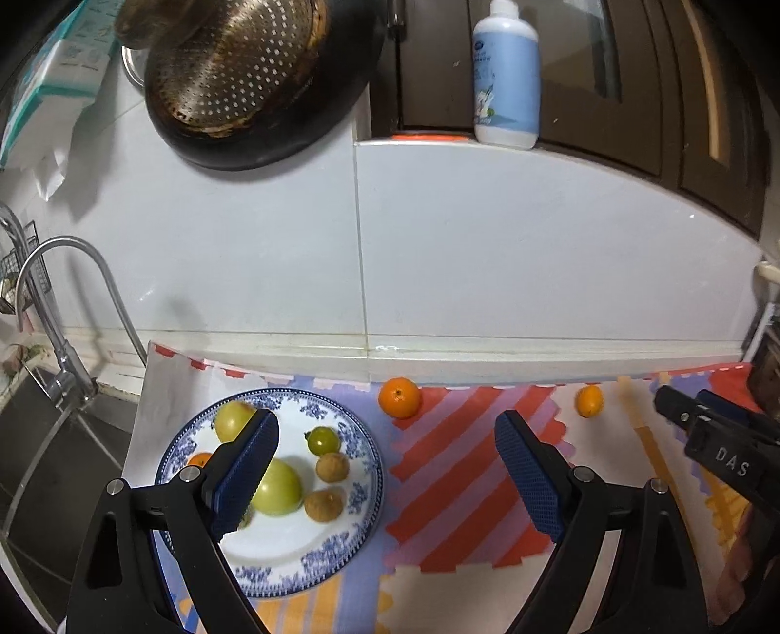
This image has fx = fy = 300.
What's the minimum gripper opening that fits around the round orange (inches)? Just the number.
1.7
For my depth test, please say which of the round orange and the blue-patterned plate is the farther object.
round orange
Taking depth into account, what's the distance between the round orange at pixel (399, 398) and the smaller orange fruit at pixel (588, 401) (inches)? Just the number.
8.1
